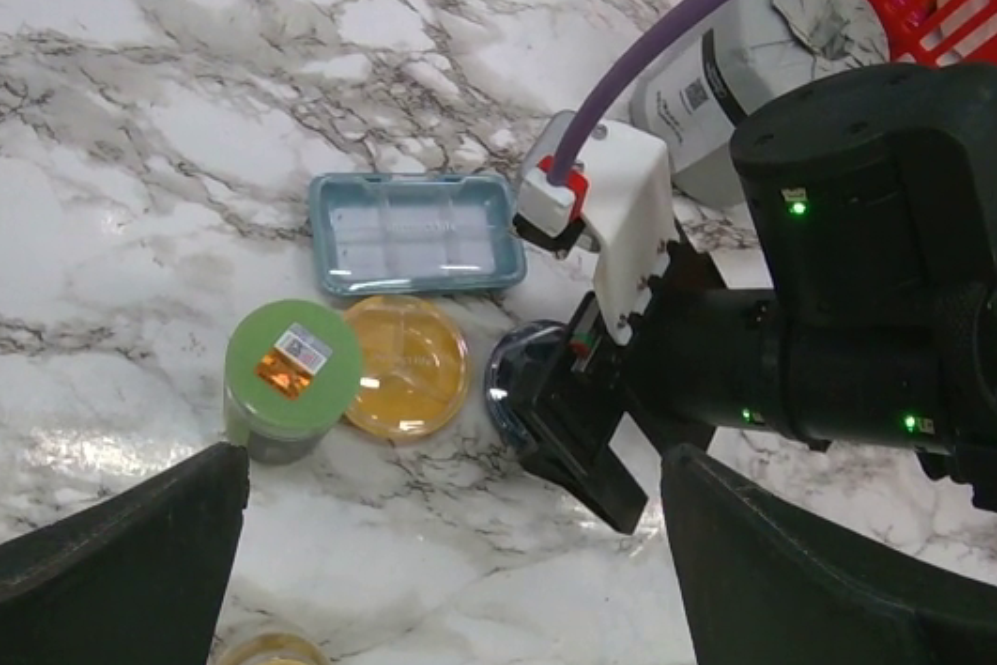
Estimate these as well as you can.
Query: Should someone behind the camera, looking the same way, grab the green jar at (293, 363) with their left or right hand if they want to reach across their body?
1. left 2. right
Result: 2
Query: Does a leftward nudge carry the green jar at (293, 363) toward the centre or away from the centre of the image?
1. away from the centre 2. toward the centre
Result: 1
